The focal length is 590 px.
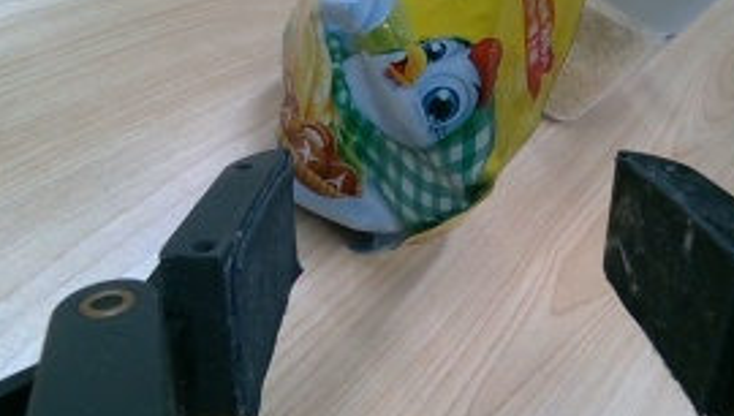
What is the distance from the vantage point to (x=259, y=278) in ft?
0.281

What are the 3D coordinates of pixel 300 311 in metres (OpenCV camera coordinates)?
(-0.021, 0.033, 0.195)

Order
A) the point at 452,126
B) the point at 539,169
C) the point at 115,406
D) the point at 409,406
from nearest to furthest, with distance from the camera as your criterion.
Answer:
the point at 115,406, the point at 452,126, the point at 409,406, the point at 539,169

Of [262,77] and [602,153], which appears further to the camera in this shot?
[602,153]

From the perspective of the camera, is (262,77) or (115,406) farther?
(262,77)

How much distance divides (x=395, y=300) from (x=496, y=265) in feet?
0.152

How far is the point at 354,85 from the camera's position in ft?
0.535

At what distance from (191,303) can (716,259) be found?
0.219 ft

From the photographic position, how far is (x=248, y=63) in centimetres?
23.1

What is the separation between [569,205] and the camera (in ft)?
0.837

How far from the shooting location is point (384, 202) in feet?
0.564

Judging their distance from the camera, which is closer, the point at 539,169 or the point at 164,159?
the point at 164,159

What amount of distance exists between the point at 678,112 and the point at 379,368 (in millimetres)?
228

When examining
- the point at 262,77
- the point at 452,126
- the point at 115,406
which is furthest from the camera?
the point at 262,77

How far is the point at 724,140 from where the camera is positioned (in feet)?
1.037

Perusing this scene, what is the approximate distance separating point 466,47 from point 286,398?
11.5 cm

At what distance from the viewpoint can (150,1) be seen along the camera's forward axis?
229 mm

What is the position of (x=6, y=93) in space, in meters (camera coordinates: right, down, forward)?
(-0.117, -0.037, 0.194)

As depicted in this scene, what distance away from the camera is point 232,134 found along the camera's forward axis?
0.706 feet

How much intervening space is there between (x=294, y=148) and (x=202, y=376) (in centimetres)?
11.4

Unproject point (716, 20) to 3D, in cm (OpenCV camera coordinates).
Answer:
(22.9, -12.3, 37.0)

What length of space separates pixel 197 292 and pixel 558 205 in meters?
0.208

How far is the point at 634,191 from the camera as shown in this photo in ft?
0.312
